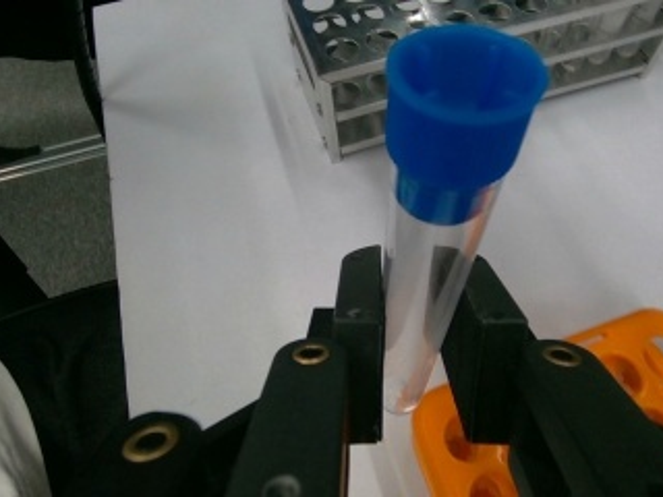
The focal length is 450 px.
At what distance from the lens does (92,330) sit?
386 mm

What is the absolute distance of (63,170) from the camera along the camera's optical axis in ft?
4.117

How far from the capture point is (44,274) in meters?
1.104

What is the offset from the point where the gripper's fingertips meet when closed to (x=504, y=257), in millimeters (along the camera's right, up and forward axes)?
(84, 3, 145)

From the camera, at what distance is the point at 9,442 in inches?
12.62

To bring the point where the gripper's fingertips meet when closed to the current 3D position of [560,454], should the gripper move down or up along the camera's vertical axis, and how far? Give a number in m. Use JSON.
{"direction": "down", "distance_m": 0.017}

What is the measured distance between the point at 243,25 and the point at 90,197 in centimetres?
98.3

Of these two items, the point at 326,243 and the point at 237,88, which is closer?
the point at 326,243

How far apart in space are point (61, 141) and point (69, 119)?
8.8 cm

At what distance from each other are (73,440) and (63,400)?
0.030 meters

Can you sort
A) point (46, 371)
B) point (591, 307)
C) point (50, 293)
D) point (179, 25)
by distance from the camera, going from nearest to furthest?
point (591, 307) < point (46, 371) < point (179, 25) < point (50, 293)

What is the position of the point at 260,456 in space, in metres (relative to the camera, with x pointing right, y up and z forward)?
(-0.008, -0.023, 0.051)

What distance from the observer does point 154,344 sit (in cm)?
25.3

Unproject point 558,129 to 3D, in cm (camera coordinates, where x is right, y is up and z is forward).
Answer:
(15.7, 8.2, 29.9)

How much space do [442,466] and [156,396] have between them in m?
0.151

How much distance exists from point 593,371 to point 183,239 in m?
0.258

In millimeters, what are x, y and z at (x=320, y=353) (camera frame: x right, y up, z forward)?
(-2, -17, 72)

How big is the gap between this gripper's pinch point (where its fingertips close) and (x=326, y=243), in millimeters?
164

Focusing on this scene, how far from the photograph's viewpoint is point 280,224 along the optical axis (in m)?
0.284

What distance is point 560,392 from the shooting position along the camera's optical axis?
0.059m

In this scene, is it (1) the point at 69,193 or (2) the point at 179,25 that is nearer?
(2) the point at 179,25

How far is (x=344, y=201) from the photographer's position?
28.7 cm

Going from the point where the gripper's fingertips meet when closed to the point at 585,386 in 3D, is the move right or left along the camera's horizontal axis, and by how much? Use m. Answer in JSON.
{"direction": "right", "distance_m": 0.018}

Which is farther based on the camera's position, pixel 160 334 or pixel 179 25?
pixel 179 25

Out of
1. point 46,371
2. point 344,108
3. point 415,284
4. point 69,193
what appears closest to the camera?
point 415,284

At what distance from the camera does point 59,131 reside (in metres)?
1.336

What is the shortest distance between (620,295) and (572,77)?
0.161 meters
